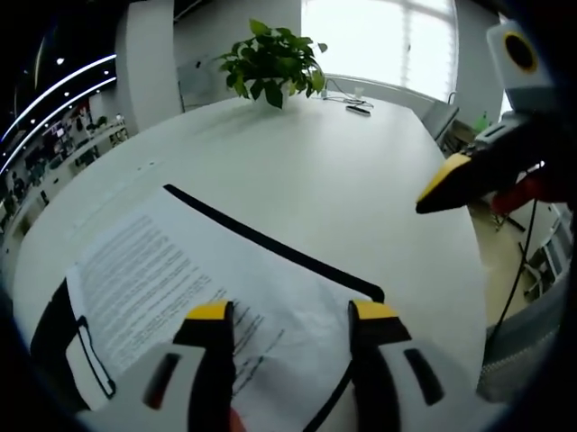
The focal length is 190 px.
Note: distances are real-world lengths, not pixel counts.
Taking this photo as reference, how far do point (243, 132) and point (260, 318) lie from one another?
42.0 cm

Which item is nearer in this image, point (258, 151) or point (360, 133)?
point (258, 151)

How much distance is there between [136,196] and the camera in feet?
0.77

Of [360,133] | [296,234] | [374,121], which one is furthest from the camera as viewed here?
[374,121]

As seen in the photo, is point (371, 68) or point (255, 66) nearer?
point (255, 66)

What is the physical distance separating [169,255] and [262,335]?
112 millimetres

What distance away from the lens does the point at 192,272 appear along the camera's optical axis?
0.14 metres

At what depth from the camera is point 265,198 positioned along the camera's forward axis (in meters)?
0.22

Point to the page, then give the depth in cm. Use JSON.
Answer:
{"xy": [170, 280], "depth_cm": 12.9}

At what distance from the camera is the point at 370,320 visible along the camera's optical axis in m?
0.08

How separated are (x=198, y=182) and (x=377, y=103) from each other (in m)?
1.32

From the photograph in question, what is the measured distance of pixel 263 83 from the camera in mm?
487

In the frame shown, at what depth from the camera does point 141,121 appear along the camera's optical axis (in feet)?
5.45

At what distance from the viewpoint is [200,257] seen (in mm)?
148

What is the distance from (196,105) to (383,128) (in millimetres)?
3188

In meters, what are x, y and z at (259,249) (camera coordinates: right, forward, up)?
(-0.026, 0.156, -0.028)

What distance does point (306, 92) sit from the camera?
0.62 meters

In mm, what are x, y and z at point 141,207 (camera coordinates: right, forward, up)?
(-205, 203, 12)
